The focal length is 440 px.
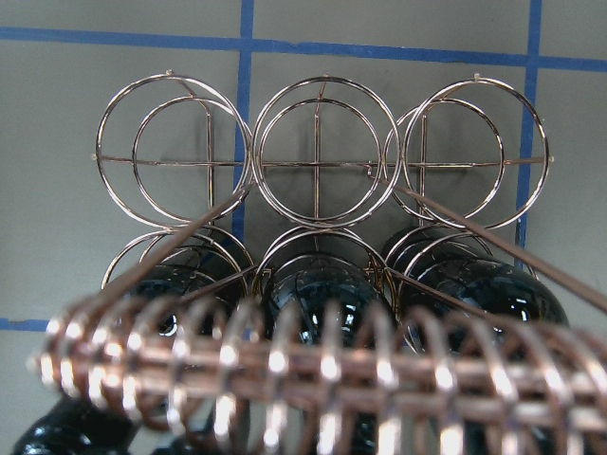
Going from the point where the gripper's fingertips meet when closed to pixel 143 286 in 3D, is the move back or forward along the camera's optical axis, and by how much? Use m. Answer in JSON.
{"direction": "forward", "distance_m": 0.045}

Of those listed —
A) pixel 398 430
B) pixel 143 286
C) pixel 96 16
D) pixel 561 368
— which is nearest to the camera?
pixel 561 368

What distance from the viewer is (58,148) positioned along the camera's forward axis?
1.169 ft

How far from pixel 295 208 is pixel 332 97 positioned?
9.5cm

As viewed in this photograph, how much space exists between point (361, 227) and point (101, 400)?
10.50 inches

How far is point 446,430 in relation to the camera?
10.8 cm

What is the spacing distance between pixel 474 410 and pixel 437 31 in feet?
1.122

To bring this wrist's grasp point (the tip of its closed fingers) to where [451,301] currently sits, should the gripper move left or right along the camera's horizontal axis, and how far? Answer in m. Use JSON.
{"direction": "right", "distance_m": 0.059}

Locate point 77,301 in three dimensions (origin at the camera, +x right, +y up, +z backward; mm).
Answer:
(-194, -65, -365)

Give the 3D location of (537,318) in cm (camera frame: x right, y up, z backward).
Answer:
(10.1, -4.2, -19.4)

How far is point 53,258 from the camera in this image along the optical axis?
0.363 metres

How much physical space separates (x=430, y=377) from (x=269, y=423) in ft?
0.153

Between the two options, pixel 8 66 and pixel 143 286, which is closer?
pixel 143 286

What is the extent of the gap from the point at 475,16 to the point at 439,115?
84mm

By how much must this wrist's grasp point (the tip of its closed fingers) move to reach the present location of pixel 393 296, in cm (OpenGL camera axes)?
(4.0, 1.7, -10.5)

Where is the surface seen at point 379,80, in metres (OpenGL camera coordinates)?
(0.058, 0.118, -0.358)

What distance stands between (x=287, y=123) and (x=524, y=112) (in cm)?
19.7

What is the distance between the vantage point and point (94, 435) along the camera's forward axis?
0.396 feet

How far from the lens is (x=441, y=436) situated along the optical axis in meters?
0.108

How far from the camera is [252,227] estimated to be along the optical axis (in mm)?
365

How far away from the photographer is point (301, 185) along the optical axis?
362 mm

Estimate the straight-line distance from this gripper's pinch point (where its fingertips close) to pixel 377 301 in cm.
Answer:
7.0

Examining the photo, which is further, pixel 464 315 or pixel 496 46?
pixel 496 46

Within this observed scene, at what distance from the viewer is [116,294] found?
197 millimetres

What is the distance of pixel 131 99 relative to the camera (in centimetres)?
35.5

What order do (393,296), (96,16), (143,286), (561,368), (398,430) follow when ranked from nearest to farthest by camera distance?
(561,368)
(398,430)
(143,286)
(393,296)
(96,16)

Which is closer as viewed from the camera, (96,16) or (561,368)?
(561,368)
